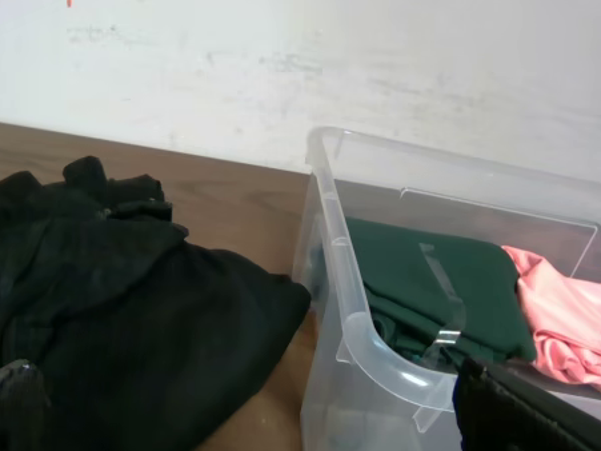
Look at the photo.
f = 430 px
The Euclidean distance from the gripper fingertips to the green garment seen at (413, 306) is 237 millimetres.
You point straight at the container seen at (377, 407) after moving 59 millimetres right and 75 millimetres down.
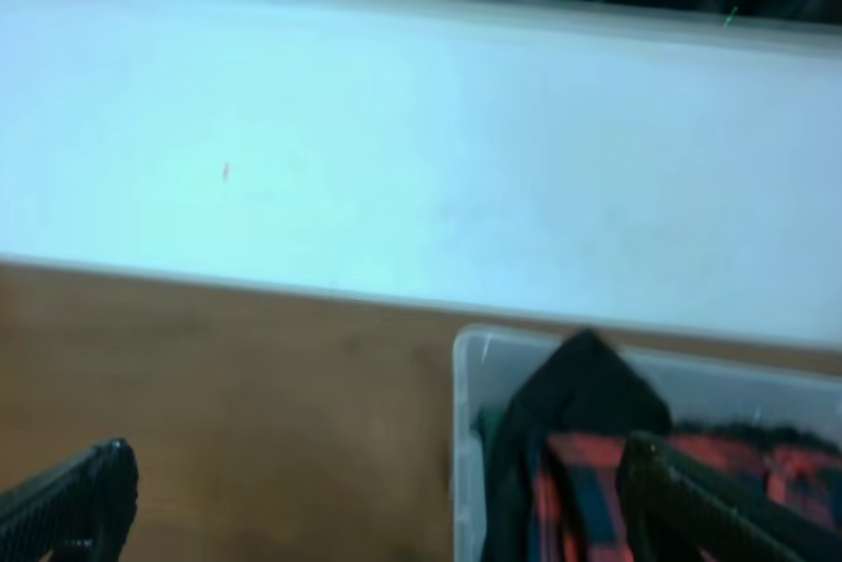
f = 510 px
The Euclidean distance from the gripper fingertips to the plaid shirt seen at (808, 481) is 410 millimetres.
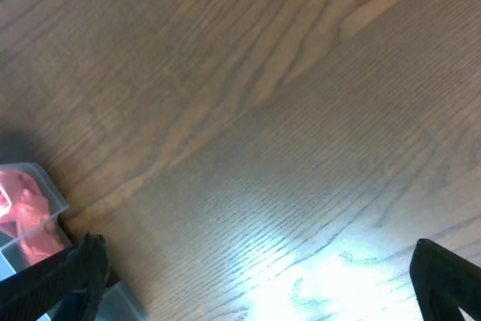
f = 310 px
The Euclidean distance from the gripper fingertips to the pink garment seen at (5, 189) is 305 millimetres.
